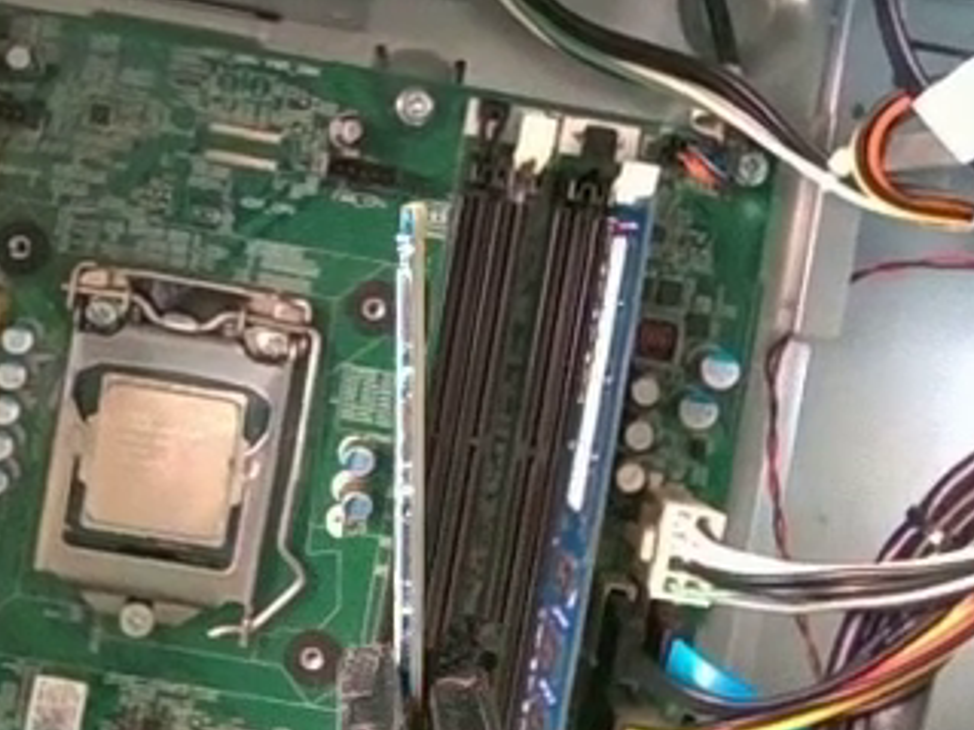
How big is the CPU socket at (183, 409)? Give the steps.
Actual span ≈ 7.0 cm
Edges: (158, 614), (200, 281)
Span in the image = √((200 - 158)² + (614 - 281)²) = 336 px
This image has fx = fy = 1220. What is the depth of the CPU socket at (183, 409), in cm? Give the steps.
Depth = focal length · actual span / span in the image = 1220 · 7.0 / 336 = 25.4 cm
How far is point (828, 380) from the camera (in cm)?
27.5
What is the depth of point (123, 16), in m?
0.257
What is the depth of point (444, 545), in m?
0.252
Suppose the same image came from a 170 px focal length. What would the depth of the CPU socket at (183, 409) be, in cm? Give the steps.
Depth = focal length · actual span / span in the image = 170 · 7.0 / 336 = 3.5 cm
